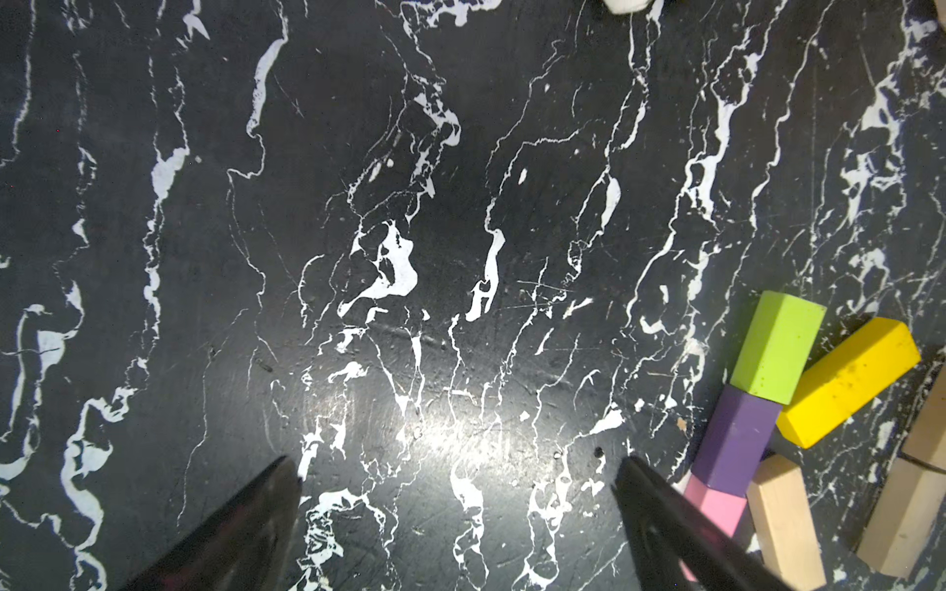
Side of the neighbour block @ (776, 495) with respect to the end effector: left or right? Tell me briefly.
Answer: Confirmed: right.
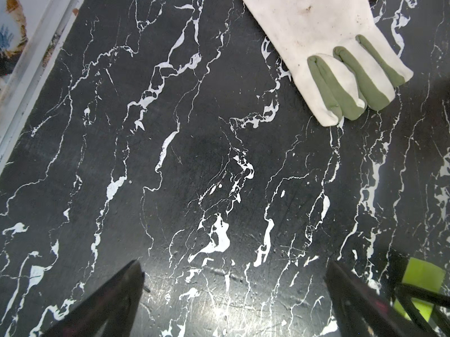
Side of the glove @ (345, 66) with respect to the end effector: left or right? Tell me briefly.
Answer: Confirmed: right.
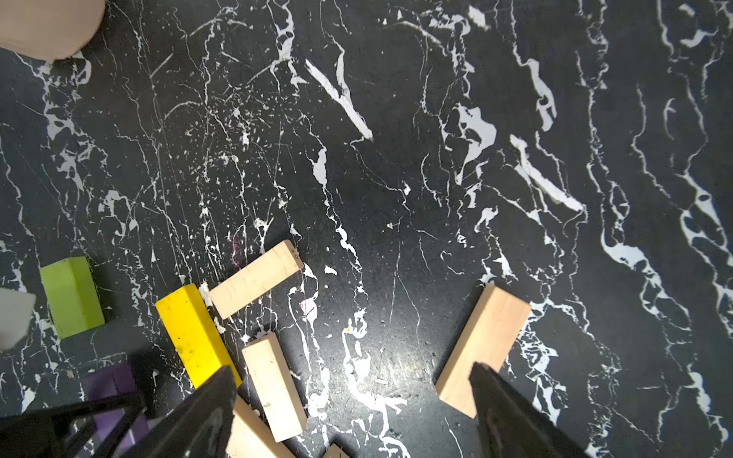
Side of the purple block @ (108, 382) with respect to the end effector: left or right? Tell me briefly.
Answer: Confirmed: left.
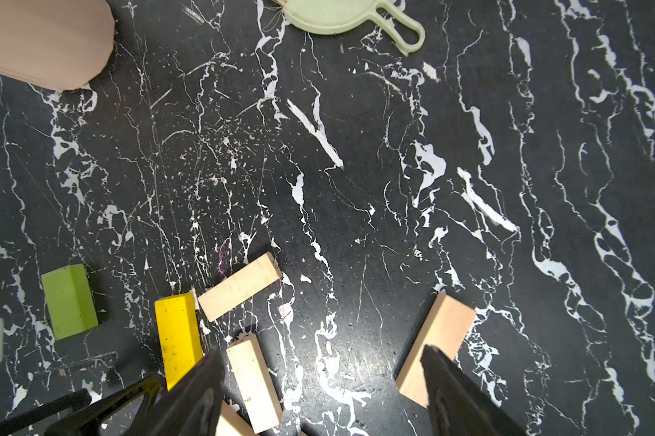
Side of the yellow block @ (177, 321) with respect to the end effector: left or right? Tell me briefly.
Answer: Confirmed: left.
